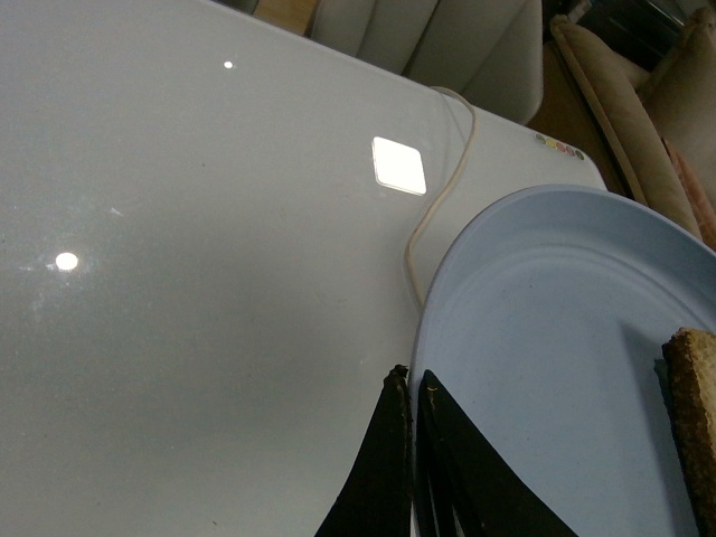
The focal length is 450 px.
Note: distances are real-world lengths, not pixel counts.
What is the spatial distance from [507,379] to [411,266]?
1.208ft

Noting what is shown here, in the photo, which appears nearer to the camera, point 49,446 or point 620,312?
point 620,312

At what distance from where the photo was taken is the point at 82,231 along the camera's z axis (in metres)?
0.351

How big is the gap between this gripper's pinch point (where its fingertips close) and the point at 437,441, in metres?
0.027

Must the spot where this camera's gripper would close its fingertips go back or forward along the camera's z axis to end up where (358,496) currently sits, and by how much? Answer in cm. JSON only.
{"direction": "back", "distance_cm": 3.7}

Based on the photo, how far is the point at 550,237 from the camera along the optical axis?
0.519 feet

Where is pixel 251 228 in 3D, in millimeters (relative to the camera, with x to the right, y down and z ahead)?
(-103, -44, 427)

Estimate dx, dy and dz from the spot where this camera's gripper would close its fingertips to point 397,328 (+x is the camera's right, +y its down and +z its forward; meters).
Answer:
(0.031, 0.033, 0.351)

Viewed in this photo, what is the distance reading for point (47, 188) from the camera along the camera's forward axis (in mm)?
354

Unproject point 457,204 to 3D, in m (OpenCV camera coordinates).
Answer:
(0.131, -0.094, 0.595)

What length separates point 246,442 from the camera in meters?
0.336

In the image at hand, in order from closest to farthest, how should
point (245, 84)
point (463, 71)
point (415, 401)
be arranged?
point (415, 401) < point (245, 84) < point (463, 71)

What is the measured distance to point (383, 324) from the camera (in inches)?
17.57

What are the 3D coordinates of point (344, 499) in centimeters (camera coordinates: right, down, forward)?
(-0.2, 3.3, 6.5)

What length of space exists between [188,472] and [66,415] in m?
0.088

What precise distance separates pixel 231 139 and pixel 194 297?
189 mm

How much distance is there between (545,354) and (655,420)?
4.5cm

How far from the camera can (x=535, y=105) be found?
84.2 cm

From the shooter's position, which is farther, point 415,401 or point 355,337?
point 355,337

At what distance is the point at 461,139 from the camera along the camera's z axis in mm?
676

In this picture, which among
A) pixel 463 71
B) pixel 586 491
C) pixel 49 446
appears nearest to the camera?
pixel 586 491

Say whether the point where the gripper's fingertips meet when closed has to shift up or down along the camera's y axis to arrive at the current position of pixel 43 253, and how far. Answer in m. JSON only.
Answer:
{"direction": "up", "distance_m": 0.037}

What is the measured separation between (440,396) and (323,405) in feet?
1.013

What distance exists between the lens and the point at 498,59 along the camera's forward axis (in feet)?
2.710

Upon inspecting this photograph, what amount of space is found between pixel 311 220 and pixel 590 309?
13.38 inches

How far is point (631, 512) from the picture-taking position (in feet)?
0.411

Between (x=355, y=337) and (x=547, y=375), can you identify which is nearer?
(x=547, y=375)
